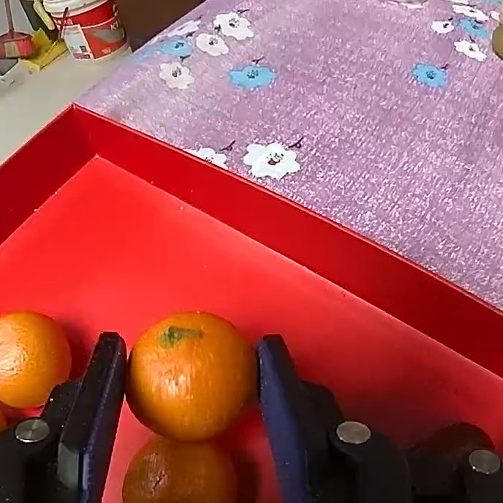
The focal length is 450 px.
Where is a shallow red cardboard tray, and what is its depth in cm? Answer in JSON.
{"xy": [101, 228], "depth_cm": 20.0}
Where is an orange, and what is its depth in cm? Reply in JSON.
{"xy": [191, 370], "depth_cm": 10.5}
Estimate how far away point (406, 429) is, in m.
0.122
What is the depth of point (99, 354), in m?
0.107
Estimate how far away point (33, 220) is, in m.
0.213
